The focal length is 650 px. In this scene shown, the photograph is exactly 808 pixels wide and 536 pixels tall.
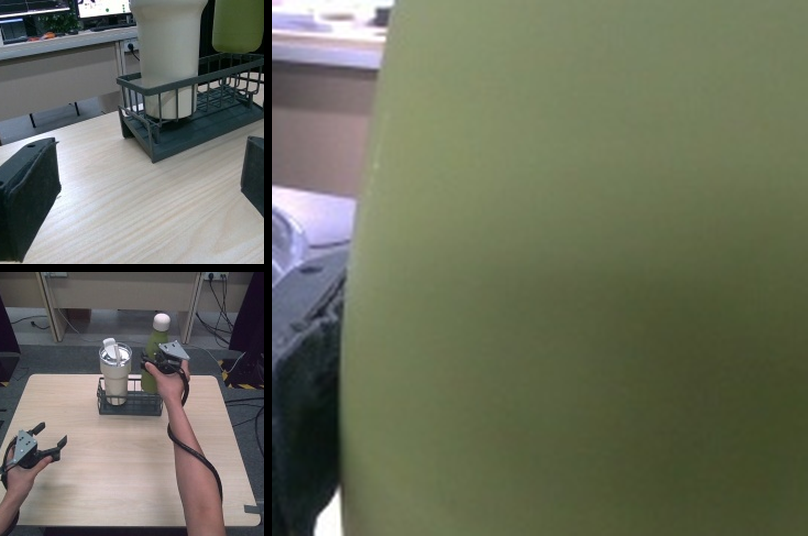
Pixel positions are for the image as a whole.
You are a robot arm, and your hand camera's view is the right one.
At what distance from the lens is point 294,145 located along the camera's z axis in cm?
166.2

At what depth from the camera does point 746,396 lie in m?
0.058

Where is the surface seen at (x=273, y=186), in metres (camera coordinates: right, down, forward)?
(-0.712, -0.217, 1.732)

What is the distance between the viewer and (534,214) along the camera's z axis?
0.056m

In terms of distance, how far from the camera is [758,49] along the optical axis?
0.052 m

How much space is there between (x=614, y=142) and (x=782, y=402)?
0.027 meters

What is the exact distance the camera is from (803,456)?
60 millimetres

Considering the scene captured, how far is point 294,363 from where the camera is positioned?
0.234 ft

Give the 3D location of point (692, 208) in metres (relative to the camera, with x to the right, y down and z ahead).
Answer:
(0.013, -0.005, 0.054)

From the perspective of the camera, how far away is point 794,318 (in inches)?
2.19

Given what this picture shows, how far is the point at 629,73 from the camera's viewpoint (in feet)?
0.174

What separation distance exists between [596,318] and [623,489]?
0.017 meters

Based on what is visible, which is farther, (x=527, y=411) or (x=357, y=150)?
(x=357, y=150)

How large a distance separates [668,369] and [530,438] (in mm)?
14

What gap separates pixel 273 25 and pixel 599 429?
175.3 centimetres

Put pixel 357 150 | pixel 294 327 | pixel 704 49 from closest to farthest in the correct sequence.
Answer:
pixel 704 49 → pixel 294 327 → pixel 357 150

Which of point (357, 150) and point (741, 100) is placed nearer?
point (741, 100)
